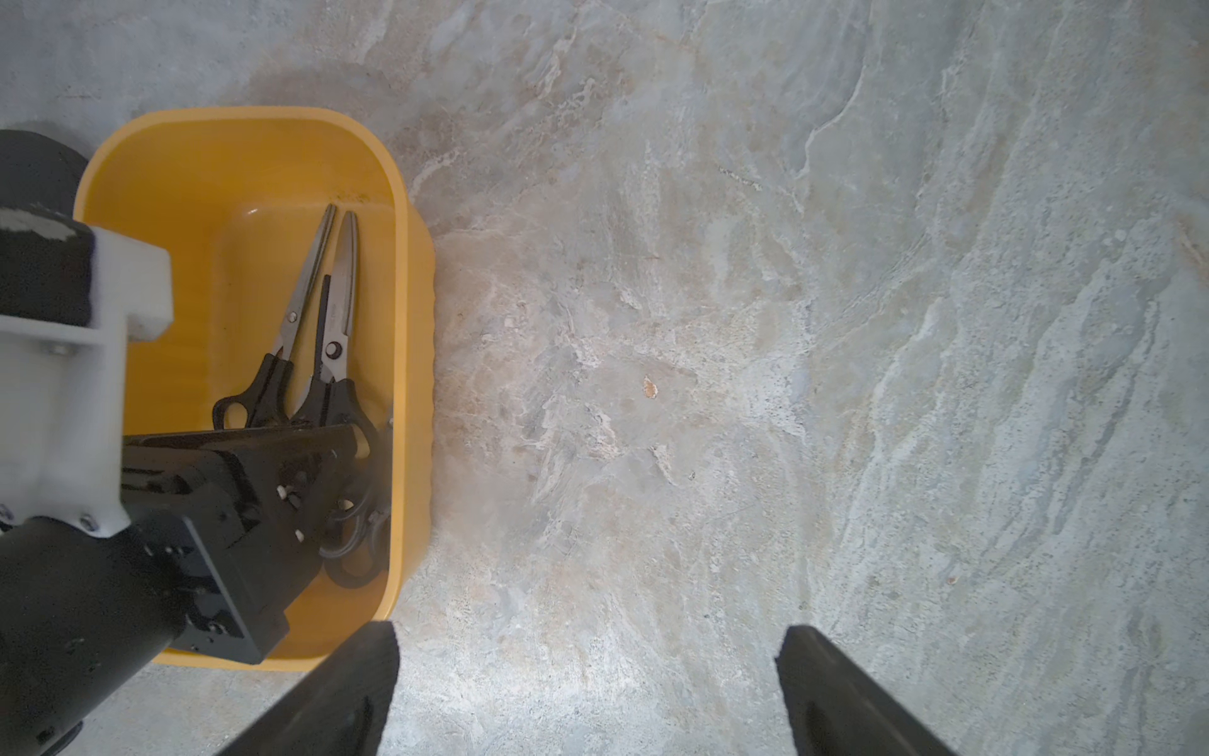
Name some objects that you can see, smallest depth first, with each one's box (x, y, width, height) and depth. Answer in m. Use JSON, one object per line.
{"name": "black-handled scissors", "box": [290, 211, 99, 349], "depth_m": 0.251}
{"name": "yellow plastic bin", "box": [74, 107, 360, 564], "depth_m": 0.257}
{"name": "black-handled scissors", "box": [212, 204, 124, 226], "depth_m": 0.261}

